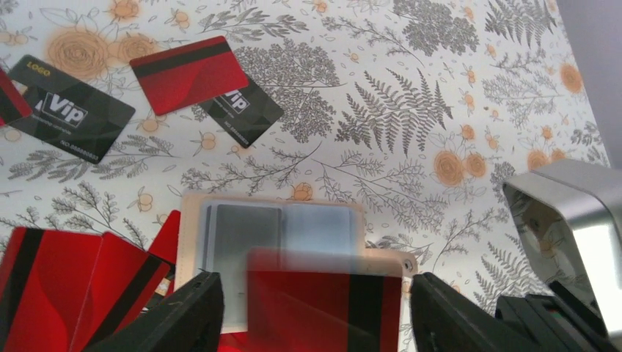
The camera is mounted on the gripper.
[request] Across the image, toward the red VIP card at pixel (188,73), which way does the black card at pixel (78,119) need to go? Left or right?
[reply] right
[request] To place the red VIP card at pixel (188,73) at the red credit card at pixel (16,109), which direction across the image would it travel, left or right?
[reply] left
